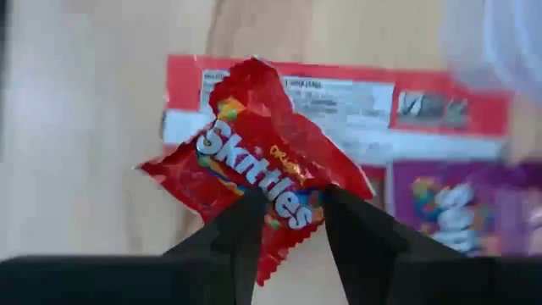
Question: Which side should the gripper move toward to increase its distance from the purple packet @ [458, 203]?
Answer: left

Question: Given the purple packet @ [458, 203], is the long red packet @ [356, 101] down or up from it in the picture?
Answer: up

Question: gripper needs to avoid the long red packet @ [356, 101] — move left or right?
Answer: left

